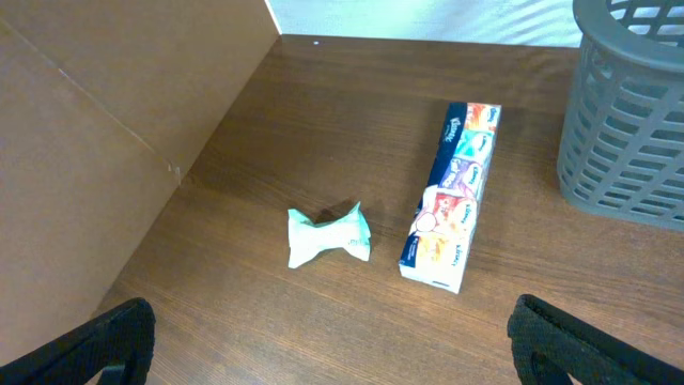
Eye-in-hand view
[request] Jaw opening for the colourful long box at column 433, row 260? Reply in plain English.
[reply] My estimate is 6.7 cm.
